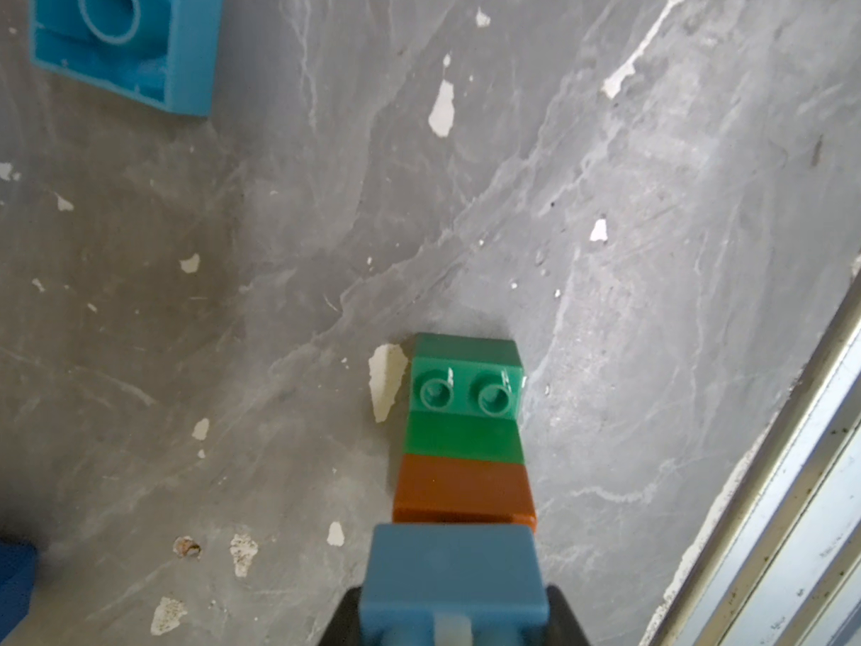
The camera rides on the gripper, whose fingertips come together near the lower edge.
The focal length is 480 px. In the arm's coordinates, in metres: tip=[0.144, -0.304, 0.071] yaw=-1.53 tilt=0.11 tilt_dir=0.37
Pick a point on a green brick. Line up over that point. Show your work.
Green brick: pixel (468, 372)
Where the gripper would land: (441, 615)
Error right in the picture ≈ 0.006 m
Error up in the picture ≈ 0.029 m
Picture right, in the arm's axes = (cos(yaw), sin(yaw)) = (cos(-1.53), sin(-1.53)) = (0.041, -0.999)
Picture up, in the arm's axes = (-sin(yaw), cos(yaw)) = (0.999, 0.041)
Move = error right × picture right + error up × picture up = 0.006 × (0.041, -0.999) + 0.029 × (0.999, 0.041) = (0.029, -0.005) m
New position = tip + move = (0.144, -0.304) + (0.029, -0.005) = (0.173, -0.309) m
Distance to move = √(0.029² + (-0.005)²) = 0.029 m
Lined up before the move (within 0.02 m)? 0.029 ≥ 0.02, so no
